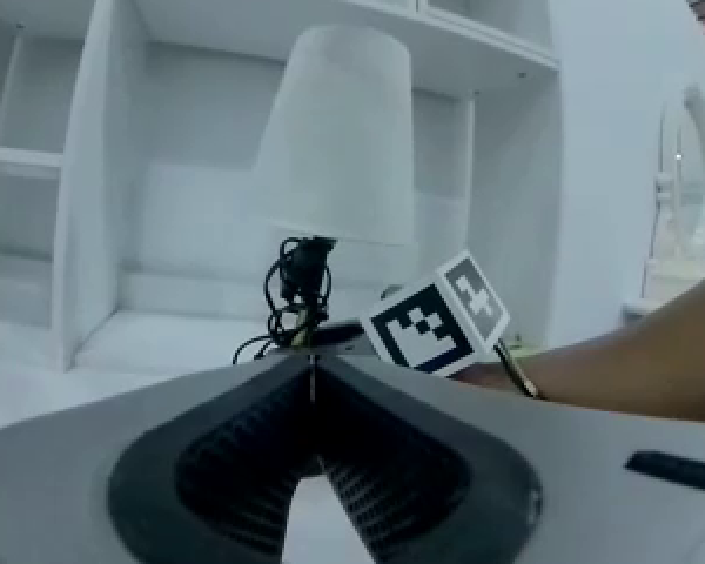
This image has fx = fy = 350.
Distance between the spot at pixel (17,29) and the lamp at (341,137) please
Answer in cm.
64.3cm.
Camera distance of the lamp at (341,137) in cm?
24.0cm.
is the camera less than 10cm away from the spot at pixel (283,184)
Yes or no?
No.
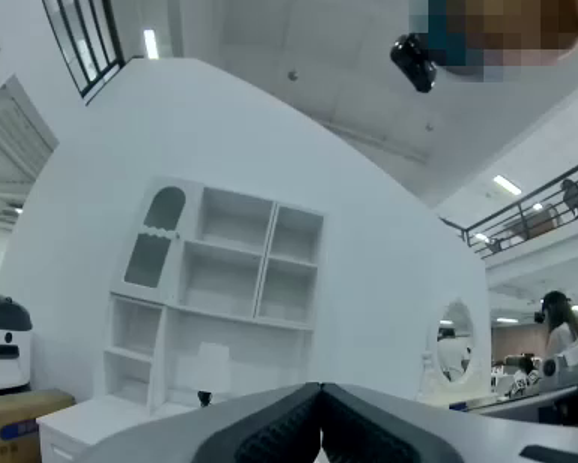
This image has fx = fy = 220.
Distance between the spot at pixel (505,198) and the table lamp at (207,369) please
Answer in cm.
766.2cm.
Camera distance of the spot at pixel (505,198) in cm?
476.2cm.
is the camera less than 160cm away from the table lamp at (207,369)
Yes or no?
Yes.
